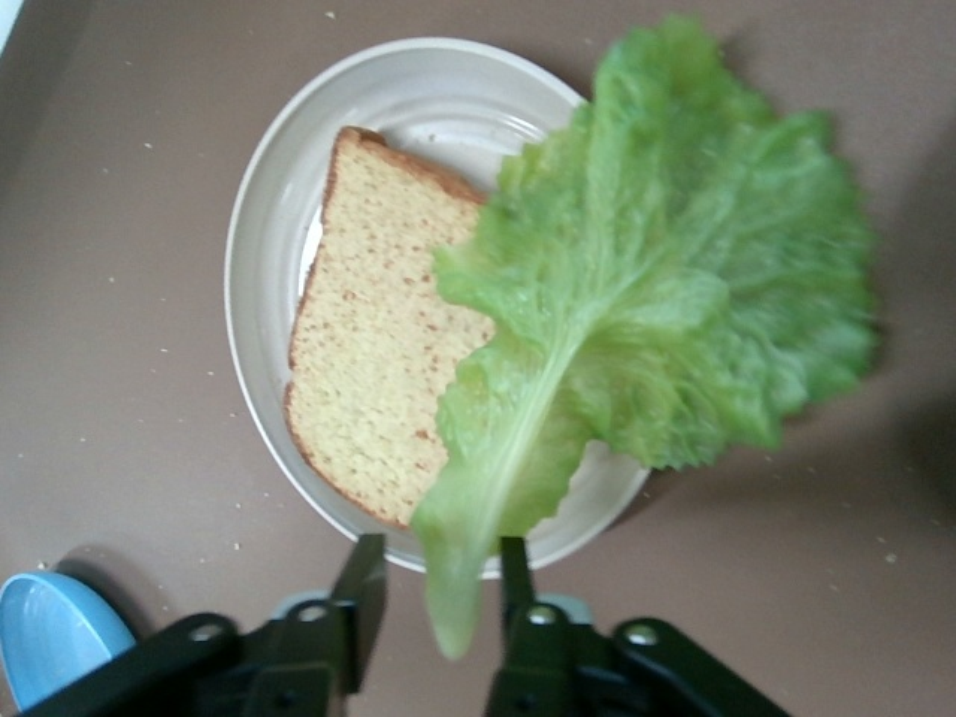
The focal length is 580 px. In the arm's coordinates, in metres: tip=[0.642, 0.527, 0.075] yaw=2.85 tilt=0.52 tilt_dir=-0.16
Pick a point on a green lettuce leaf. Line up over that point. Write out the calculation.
Green lettuce leaf: pixel (672, 286)
Where the gripper would land: (443, 571)
Gap right in the picture ≈ 0.051 m
Gap up in the picture ≈ 0.080 m
Picture right, in the arm's axes = (cos(yaw), sin(yaw)) = (cos(2.85), sin(2.85)) = (-0.958, 0.287)
Picture up, in the arm's axes = (-sin(yaw), cos(yaw)) = (-0.287, -0.958)
Move = gap right × picture right + gap up × picture up = 0.051 × (-0.958, 0.287) + 0.080 × (-0.287, -0.958) = (-0.072, -0.062) m
Goal = tip + move = (0.642, 0.527) + (-0.072, -0.062) = (0.570, 0.465) m
Length of the move = √((-0.072)² + (-0.062)²) = 0.095 m
Lined up already (within 0.02 m)? 0.095 ≥ 0.02, so no
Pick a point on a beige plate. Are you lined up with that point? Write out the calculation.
Beige plate: pixel (269, 226)
Where the gripper would land: (443, 571)
Gap right in the picture ≈ -0.126 m
Gap up in the picture ≈ 0.102 m
Picture right, in the arm's axes = (cos(yaw), sin(yaw)) = (cos(2.85), sin(2.85)) = (-0.958, 0.287)
Picture up, in the arm's axes = (-sin(yaw), cos(yaw)) = (-0.287, -0.958)
Move = gap right × picture right + gap up × picture up = -0.126 × (-0.958, 0.287) + 0.102 × (-0.287, -0.958) = (0.091, -0.134) m
Goal = tip + move = (0.642, 0.527) + (0.091, -0.134) = (0.733, 0.393) m
Length of the move = √(0.091² + (-0.134)²) = 0.162 m
Lined up (within 0.02 m)? 0.162 ≥ 0.02, so no
